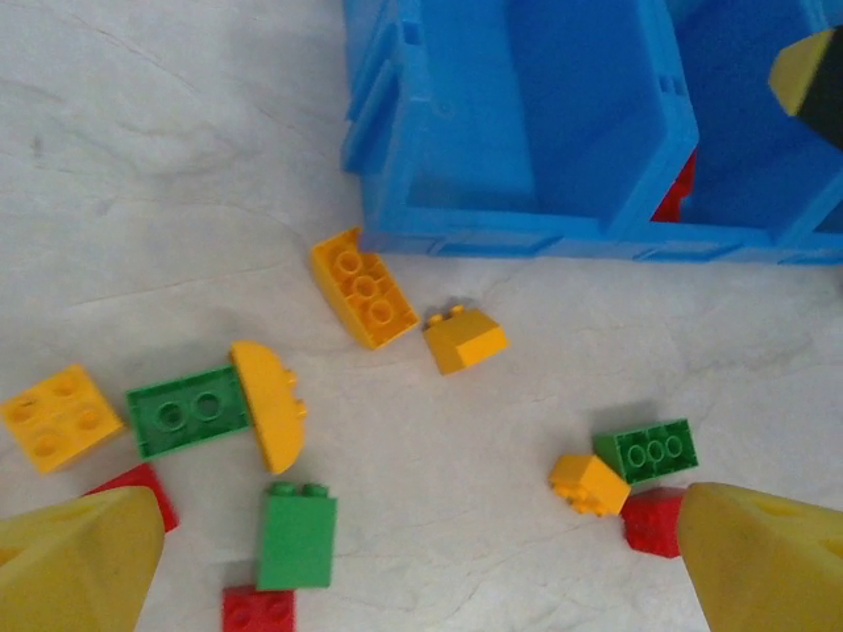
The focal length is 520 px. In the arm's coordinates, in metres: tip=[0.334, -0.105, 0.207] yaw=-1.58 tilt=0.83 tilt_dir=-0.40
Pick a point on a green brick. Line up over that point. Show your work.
Green brick: pixel (297, 536)
Where the gripper would land: (281, 492)
Offset right in the image ≈ 0.008 m
Offset up in the image ≈ -0.019 m
Image right, in the arm's axes = (cos(yaw), sin(yaw)) = (cos(-1.58), sin(-1.58)) = (-0.009, -1.000)
Image up, in the arm's axes = (-sin(yaw), cos(yaw)) = (1.000, -0.009)
Move = offset right × image right + offset up × image up = 0.008 × (-0.009, -1.000) + (-0.019) × (1.000, -0.009) = (-0.019, -0.008) m
New position = tip + move = (0.334, -0.105) + (-0.019, -0.008) = (0.315, -0.113) m
Distance to move = √((-0.019)² + (-0.008)²) = 0.021 m
Lined up already (within 0.02 m)? 0.021 ≥ 0.02, so no
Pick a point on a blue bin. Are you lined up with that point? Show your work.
Blue bin: pixel (527, 237)
Where the gripper would land: (281, 492)
Offset right in the image ≈ 0.124 m
Offset up in the image ≈ 0.136 m
Image right, in the arm's axes = (cos(yaw), sin(yaw)) = (cos(-1.58), sin(-1.58)) = (-0.009, -1.000)
Image up, in the arm's axes = (-sin(yaw), cos(yaw)) = (1.000, -0.009)
Move = offset right × image right + offset up × image up = 0.124 × (-0.009, -1.000) + 0.136 × (1.000, -0.009) = (0.135, -0.125) m
New position = tip + move = (0.334, -0.105) + (0.135, -0.125) = (0.469, -0.230) m
Distance to move = √(0.135² + (-0.125)²) = 0.184 m
Lined up (within 0.02 m)? 0.184 ≥ 0.02, so no
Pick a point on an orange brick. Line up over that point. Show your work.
Orange brick: pixel (364, 286)
Where the gripper would land: (281, 492)
Offset right in the image ≈ 0.038 m
Offset up in the image ≈ 0.106 m
Image right, in the arm's axes = (cos(yaw), sin(yaw)) = (cos(-1.58), sin(-1.58)) = (-0.009, -1.000)
Image up, in the arm's axes = (-sin(yaw), cos(yaw)) = (1.000, -0.009)
Move = offset right × image right + offset up × image up = 0.038 × (-0.009, -1.000) + 0.106 × (1.000, -0.009) = (0.106, -0.039) m
New position = tip + move = (0.334, -0.105) + (0.106, -0.039) = (0.440, -0.144) m
Distance to move = √(0.106² + (-0.039)²) = 0.113 m
Lined up already (within 0.02 m)? 0.113 ≥ 0.02, so no
